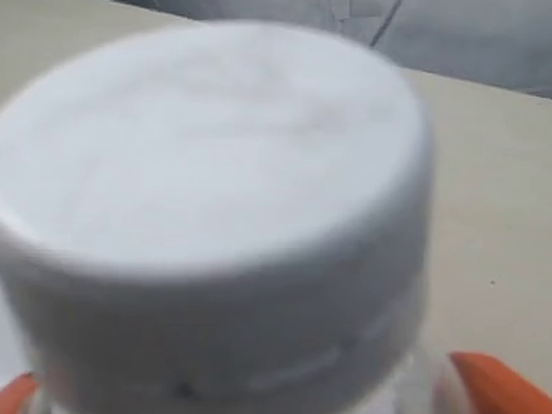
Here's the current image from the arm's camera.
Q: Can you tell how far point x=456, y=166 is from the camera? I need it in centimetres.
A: 49.1
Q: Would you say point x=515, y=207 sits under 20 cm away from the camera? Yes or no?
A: no
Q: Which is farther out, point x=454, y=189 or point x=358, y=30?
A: point x=358, y=30
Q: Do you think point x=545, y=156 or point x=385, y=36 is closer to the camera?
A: point x=545, y=156
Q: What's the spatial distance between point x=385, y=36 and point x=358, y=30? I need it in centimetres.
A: 2.8
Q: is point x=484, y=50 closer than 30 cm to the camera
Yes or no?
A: no
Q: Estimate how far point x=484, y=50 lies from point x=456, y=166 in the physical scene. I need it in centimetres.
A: 15.6
